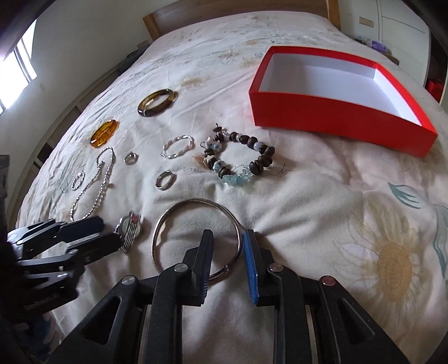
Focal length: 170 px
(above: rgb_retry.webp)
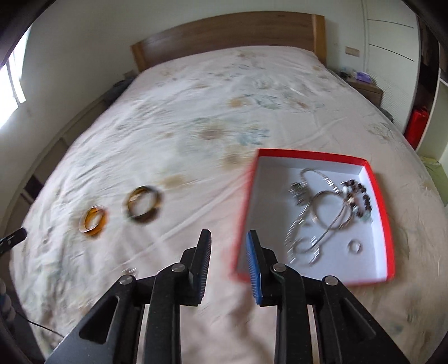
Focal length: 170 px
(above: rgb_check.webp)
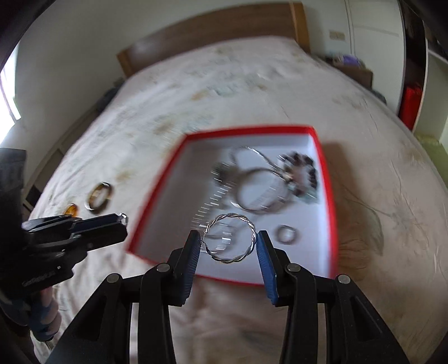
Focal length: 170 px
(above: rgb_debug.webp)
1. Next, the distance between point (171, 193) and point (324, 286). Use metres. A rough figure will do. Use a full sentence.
The distance of point (171, 193) from point (324, 286) is about 0.21 m.
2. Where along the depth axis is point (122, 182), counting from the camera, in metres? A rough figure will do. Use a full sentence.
From the viewpoint of this photo, point (122, 182) is 0.29 m away.
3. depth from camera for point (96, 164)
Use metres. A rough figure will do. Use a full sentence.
Relative to the camera, point (96, 164) sits at a depth of 0.39 m.
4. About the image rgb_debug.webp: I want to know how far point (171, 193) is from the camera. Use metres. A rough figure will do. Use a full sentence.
The depth of point (171, 193) is 0.23 m.
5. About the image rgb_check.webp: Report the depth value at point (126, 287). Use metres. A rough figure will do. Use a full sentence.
The distance from the camera to point (126, 287) is 0.06 m.
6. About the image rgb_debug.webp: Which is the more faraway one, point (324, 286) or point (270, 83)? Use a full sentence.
Comparing how far point (324, 286) and point (270, 83) are from the camera, the farther is point (270, 83).
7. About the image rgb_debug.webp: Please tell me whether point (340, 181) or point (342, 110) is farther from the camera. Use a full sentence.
Comparing point (340, 181) with point (342, 110), the object at greater depth is point (342, 110).
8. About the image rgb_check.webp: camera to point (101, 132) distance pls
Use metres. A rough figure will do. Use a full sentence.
Seen from the camera, point (101, 132) lies at a depth of 0.66 m.
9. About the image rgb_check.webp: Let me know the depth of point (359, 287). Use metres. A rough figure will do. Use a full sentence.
In camera coordinates, point (359, 287) has a depth of 0.15 m.
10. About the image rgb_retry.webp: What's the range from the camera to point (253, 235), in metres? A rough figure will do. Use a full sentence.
Point (253, 235) appears at a camera distance of 0.10 m.
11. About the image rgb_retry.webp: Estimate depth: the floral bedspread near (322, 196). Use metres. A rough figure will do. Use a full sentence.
Relative to the camera, the floral bedspread near (322, 196) sits at a depth of 0.10 m.
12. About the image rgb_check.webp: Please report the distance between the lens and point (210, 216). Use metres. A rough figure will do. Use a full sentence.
The distance from the camera to point (210, 216) is 0.26 m.
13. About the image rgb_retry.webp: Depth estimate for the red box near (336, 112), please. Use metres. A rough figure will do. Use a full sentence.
The depth of the red box near (336, 112) is 0.11 m.
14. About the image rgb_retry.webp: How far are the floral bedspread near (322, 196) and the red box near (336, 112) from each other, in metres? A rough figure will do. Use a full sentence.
A string stretched from the floral bedspread near (322, 196) to the red box near (336, 112) would measure 0.07 m.
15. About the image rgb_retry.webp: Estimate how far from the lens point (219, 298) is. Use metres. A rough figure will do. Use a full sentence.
Point (219, 298) has a depth from the camera of 0.09 m.
